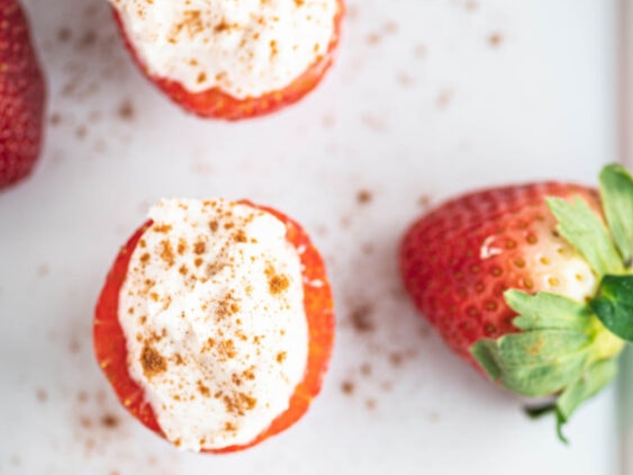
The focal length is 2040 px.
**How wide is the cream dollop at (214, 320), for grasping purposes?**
3 cm

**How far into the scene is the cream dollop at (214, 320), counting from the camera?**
31 cm

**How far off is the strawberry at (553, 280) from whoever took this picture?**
32 cm

